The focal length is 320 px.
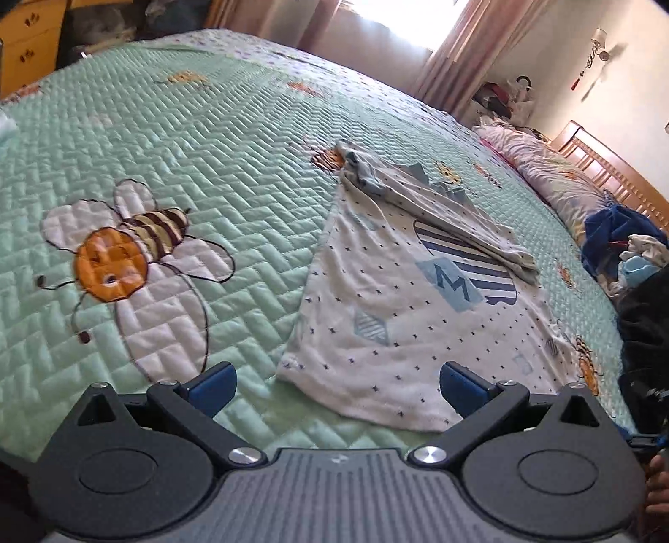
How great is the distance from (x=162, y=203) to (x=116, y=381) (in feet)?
0.528

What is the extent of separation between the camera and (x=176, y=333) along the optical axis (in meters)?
0.166

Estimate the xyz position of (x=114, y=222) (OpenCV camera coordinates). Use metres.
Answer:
(-0.171, -0.041, 0.200)

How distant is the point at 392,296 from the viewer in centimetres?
27.3

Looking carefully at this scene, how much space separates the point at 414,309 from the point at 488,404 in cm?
19.9

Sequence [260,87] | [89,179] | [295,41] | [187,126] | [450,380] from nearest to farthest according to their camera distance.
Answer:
[450,380] < [89,179] < [187,126] < [260,87] < [295,41]

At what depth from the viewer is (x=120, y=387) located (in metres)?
0.129

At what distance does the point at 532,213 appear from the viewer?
0.853 m

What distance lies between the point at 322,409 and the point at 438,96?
2.693 m

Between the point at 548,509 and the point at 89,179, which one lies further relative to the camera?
the point at 89,179

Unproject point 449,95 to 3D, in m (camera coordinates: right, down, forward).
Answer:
(0.940, -1.475, 2.196)

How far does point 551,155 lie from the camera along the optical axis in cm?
128.4

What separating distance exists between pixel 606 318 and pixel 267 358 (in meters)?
0.835

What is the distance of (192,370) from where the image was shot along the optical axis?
0.156 metres

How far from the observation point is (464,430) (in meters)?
0.066

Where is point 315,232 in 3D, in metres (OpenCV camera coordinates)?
(-0.018, -0.037, 0.292)

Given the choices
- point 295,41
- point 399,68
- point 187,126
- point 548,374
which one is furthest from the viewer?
point 399,68

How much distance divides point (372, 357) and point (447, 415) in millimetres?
73

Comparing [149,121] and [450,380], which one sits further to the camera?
[149,121]

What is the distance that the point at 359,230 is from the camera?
31.7 centimetres

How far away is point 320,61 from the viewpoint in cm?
123.2

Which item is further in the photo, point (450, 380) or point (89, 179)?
point (89, 179)

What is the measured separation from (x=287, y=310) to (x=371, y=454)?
0.163 m
